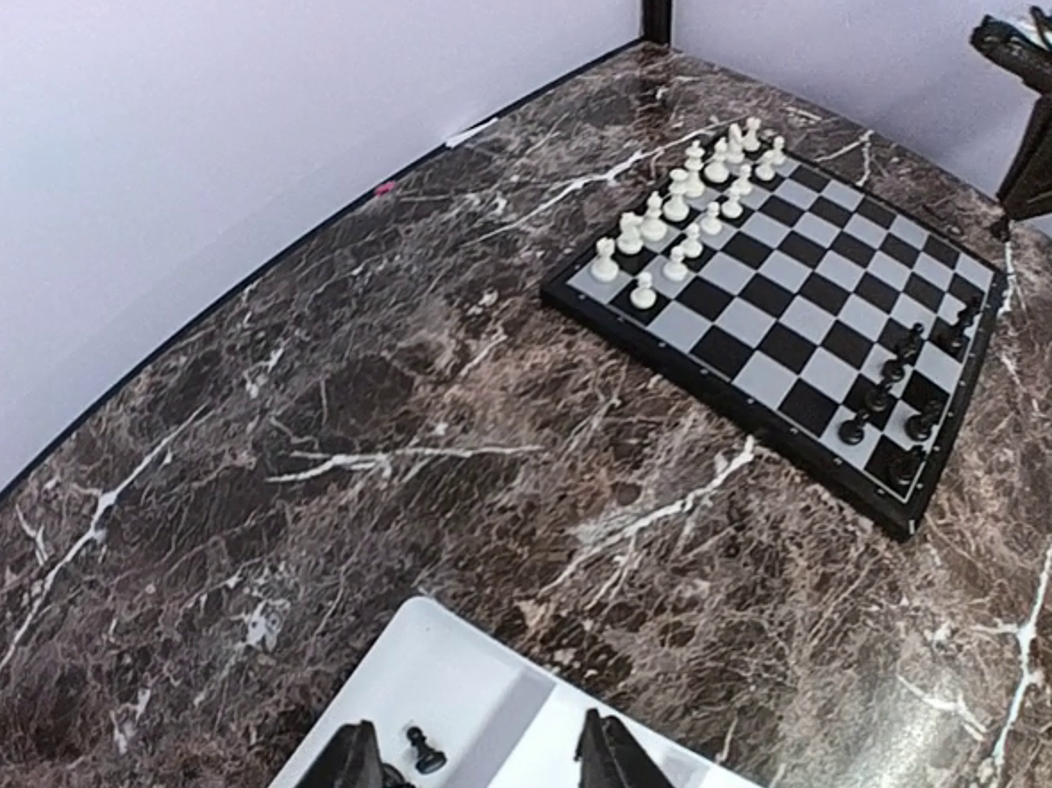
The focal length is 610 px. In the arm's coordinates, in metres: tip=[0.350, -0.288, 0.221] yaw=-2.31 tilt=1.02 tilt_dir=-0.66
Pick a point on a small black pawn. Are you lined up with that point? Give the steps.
Small black pawn: pixel (431, 760)
Spot straight below the gripper: (530, 773)
Error right in the picture ~ -0.047 m
Error up in the picture ~ 0.007 m
Picture right, in the arm's axes = (cos(yaw), sin(yaw)) = (cos(-2.31), sin(-2.31)) = (-0.674, -0.739)
Picture up, in the arm's axes = (-sin(yaw), cos(yaw)) = (0.739, -0.674)
Move = error right * picture right + error up * picture up = -0.047 * (-0.674, -0.739) + 0.007 * (0.739, -0.674) = (0.037, 0.030) m
Goal = tip + move = (0.350, -0.288) + (0.037, 0.030) = (0.387, -0.258) m
Distance to move = sqrt(0.037**2 + 0.030**2) = 0.048 m
Lined up (within 0.02 m)? 0.048 >= 0.02, so no
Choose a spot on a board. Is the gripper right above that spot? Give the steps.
Board: pixel (792, 311)
Spot straight below the gripper: (530, 773)
Error right in the picture ~ 0.190 m
Error up in the picture ~ 0.256 m
Picture right, in the arm's axes = (cos(yaw), sin(yaw)) = (cos(-2.31), sin(-2.31)) = (-0.674, -0.739)
Picture up, in the arm's axes = (-sin(yaw), cos(yaw)) = (0.739, -0.674)
Move = error right * picture right + error up * picture up = 0.190 * (-0.674, -0.739) + 0.256 * (0.739, -0.674) = (0.061, -0.313) m
Goal = tip + move = (0.350, -0.288) + (0.061, -0.313) = (0.411, -0.601) m
Distance to move = sqrt(0.061**2 + (-0.313)**2) = 0.319 m
Lined up (within 0.02 m)? 0.319 >= 0.02, so no
